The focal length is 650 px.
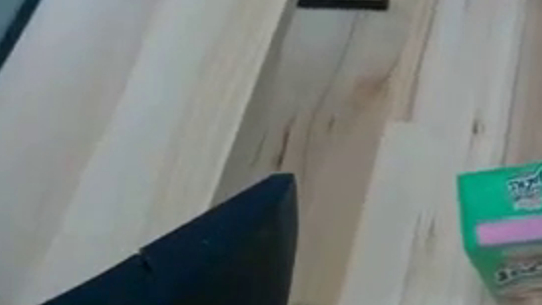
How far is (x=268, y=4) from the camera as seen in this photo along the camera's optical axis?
0.407 m

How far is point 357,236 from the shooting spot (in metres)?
0.479

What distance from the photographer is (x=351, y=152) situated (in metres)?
0.510

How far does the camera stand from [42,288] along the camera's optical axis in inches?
14.99

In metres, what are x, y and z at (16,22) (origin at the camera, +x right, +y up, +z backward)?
(-0.748, 0.395, -2.090)

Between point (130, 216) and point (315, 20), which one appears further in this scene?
point (315, 20)

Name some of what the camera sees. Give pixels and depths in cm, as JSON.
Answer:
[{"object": "green box", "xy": [533, 226], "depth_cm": 30.7}]

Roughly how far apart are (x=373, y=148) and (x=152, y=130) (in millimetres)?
182

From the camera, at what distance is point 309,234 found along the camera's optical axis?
1.626ft

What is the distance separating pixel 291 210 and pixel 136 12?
0.370 m

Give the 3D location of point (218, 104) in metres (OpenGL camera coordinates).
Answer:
(-0.029, 0.028, -0.388)

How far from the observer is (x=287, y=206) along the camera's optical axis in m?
0.104

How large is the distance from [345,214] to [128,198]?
0.172 metres

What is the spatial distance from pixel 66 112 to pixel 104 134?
3.7 cm

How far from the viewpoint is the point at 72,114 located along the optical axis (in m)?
0.431

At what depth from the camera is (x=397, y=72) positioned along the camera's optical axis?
0.525m

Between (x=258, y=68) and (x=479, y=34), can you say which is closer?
(x=258, y=68)

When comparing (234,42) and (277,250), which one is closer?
(277,250)
